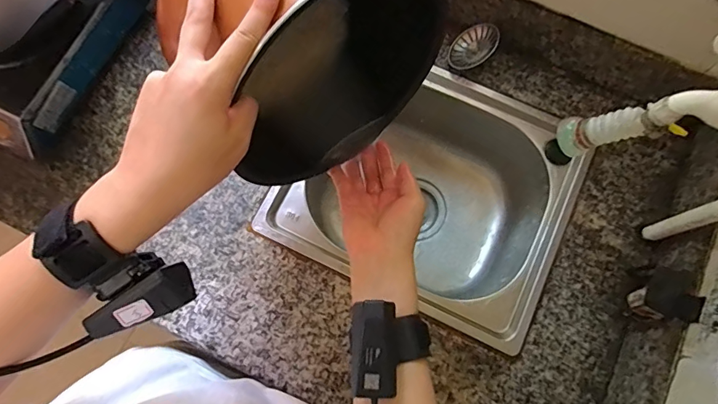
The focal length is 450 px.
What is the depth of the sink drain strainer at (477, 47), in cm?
63.9
